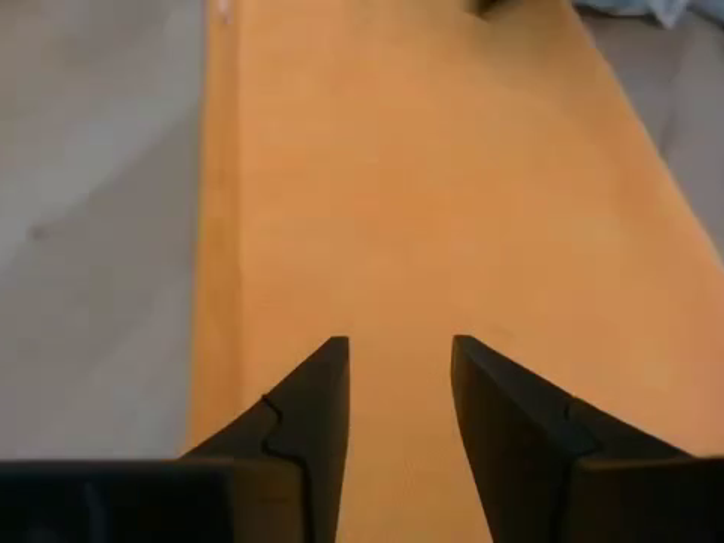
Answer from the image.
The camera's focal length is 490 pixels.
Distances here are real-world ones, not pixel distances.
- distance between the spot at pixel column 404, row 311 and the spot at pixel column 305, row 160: 7 cm
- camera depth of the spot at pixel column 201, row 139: 20 cm
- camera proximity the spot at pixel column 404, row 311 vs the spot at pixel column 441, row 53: The spot at pixel column 404, row 311
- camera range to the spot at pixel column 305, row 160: 20 cm
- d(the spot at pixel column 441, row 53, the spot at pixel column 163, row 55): 13 cm
